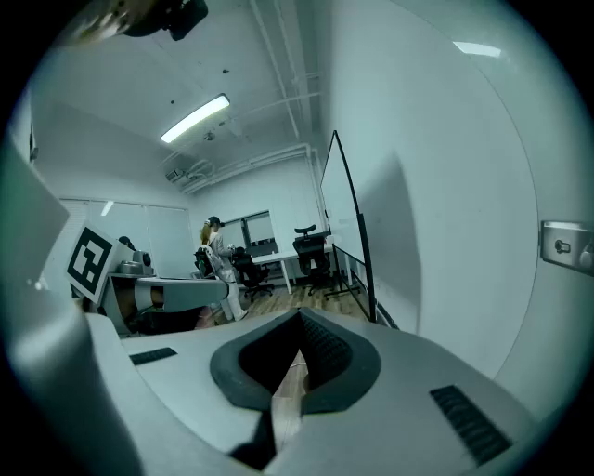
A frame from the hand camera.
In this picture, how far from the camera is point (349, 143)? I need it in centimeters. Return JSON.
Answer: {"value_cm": 142}
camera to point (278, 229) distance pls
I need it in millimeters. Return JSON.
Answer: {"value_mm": 3206}
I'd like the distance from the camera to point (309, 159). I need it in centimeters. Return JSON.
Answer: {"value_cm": 294}
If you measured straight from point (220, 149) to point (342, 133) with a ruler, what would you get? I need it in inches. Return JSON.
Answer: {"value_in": 120}
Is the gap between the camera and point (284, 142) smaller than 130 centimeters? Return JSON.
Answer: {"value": false}
